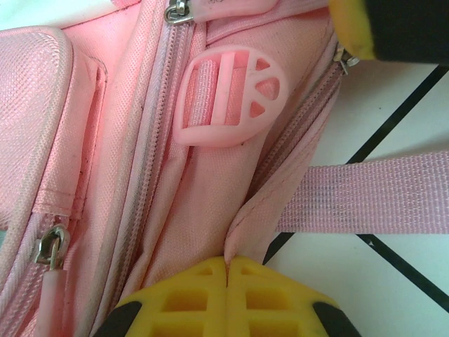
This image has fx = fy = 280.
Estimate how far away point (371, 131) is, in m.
0.104
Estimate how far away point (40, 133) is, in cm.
9.2
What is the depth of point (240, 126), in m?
0.080
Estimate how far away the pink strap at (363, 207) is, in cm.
10.1
